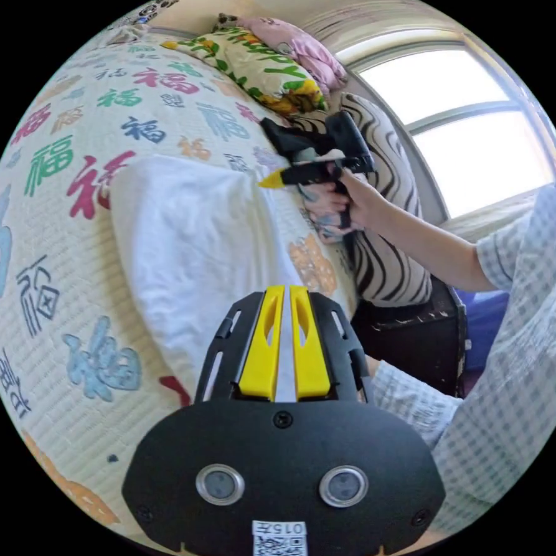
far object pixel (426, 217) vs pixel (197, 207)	pixel (426, 217)
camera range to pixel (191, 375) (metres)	0.187
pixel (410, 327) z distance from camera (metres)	0.577
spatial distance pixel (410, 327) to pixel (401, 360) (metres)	0.145
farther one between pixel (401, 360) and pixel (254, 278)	pixel (401, 360)
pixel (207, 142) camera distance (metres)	0.326
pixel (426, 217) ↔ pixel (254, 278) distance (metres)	1.251
